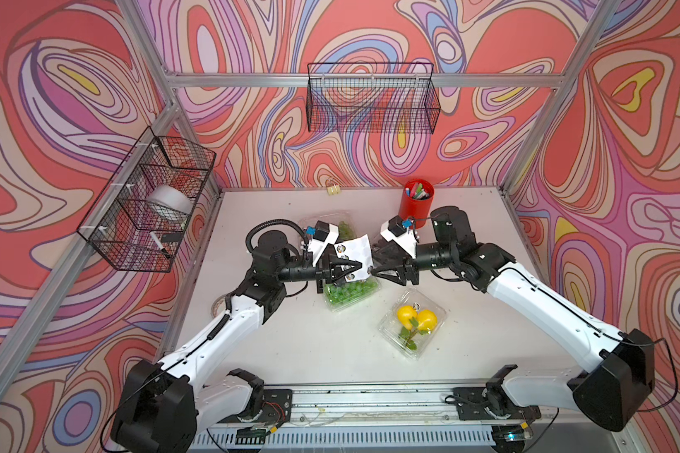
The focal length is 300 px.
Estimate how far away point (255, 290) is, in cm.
59.6
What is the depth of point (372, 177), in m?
1.237
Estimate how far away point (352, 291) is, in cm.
89.3
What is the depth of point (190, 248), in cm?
107.7
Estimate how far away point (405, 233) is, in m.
0.610
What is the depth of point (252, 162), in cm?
116.5
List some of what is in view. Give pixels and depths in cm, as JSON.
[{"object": "clamshell with yellow fruit", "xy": [414, 322], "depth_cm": 82.6}, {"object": "yellow binder clip", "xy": [333, 189], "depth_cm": 120.3}, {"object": "white tape roll in basket", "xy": [171, 198], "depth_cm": 75.2}]
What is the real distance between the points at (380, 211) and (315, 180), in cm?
30.6
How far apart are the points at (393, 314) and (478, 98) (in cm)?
73.3
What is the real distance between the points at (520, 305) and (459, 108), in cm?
72.2
